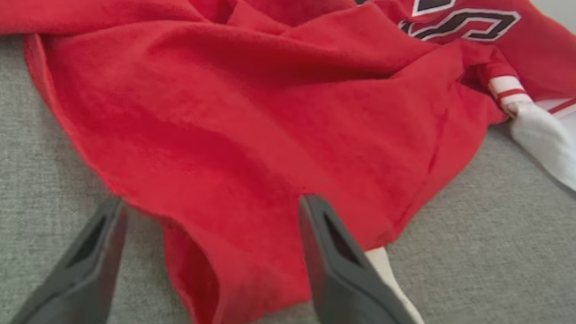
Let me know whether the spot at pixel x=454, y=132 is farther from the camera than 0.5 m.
no
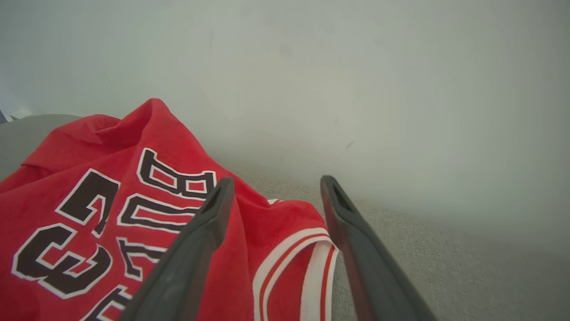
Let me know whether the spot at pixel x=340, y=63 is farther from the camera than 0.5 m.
no
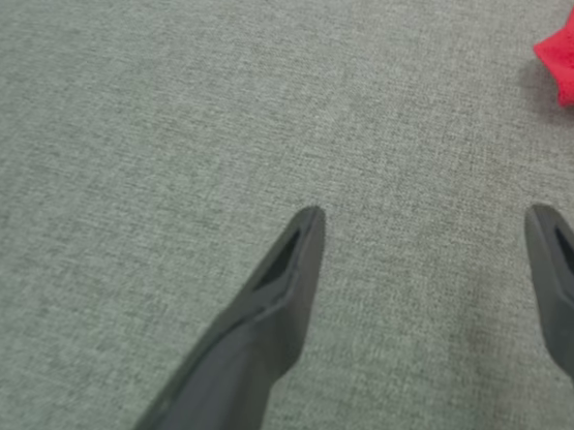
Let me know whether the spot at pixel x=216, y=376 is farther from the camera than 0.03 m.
yes
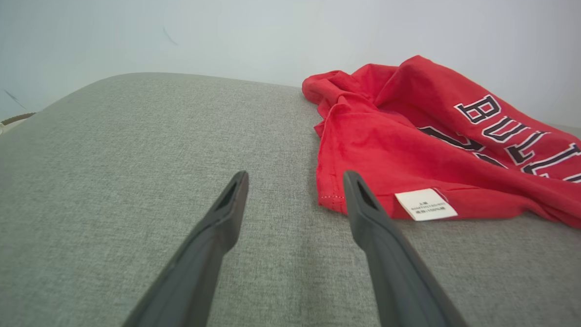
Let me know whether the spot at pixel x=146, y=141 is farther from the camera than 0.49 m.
no
